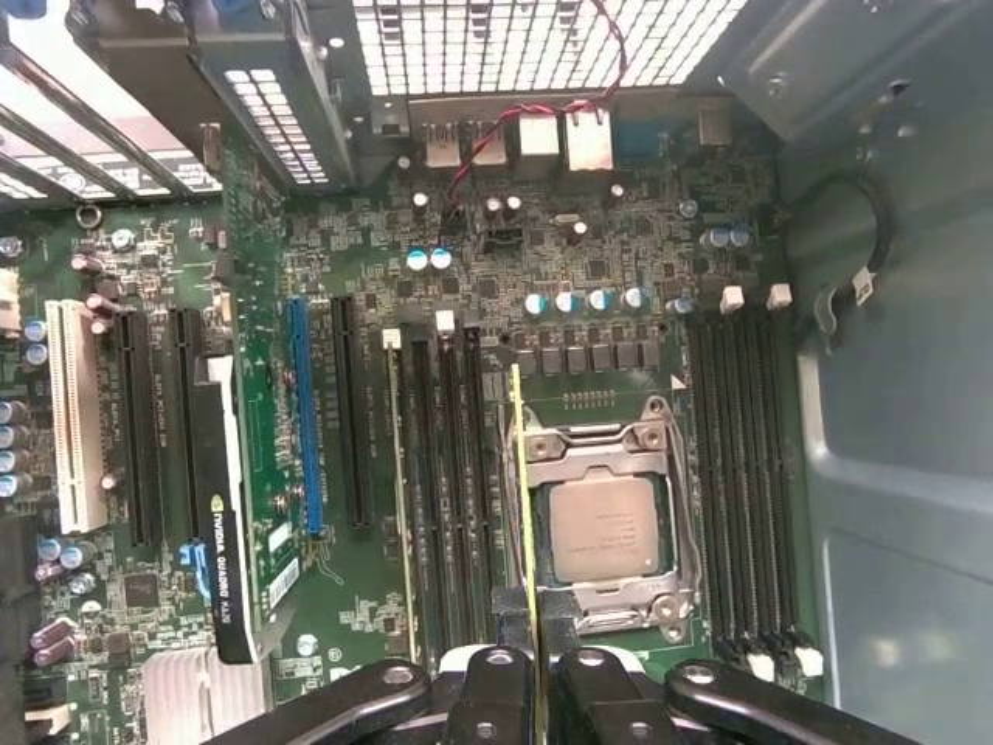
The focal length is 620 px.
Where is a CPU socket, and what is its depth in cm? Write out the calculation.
Pixel: (615, 539)
Edge pixels: (603, 423), (626, 628)
Size in pixels = √((626 - 603)² + (628 - 423)²) = 206 px
True size ≈ 8.4 cm
Depth = focal length × true size / size in pixels = 620 × 8.4 / 206 = 25.3 cm
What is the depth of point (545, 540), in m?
0.247
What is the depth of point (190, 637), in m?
0.238
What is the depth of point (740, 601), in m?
0.254
